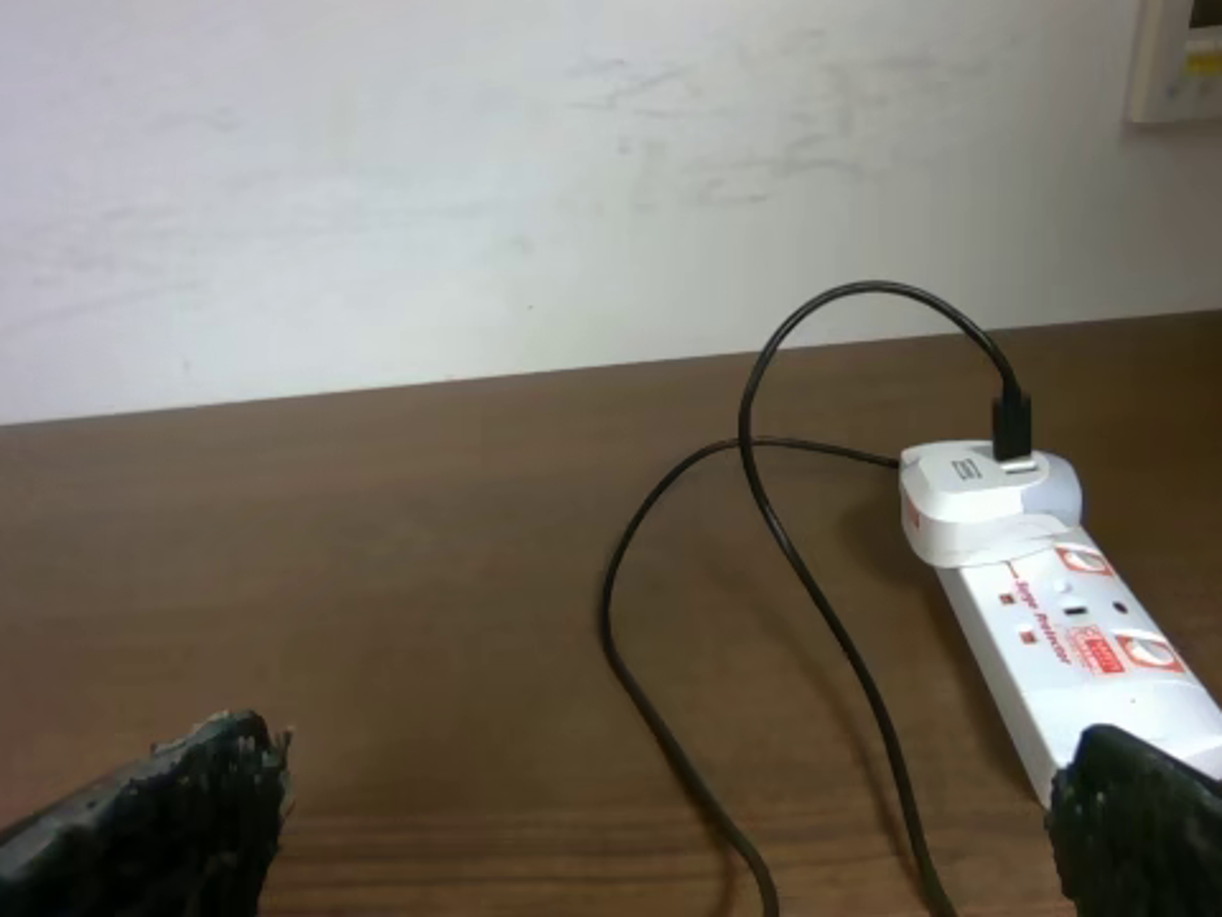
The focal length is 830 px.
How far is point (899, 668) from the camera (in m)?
0.33
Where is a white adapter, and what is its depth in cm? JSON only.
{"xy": [1083, 666], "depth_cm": 29.2}
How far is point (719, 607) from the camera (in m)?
0.38
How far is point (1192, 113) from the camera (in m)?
0.54
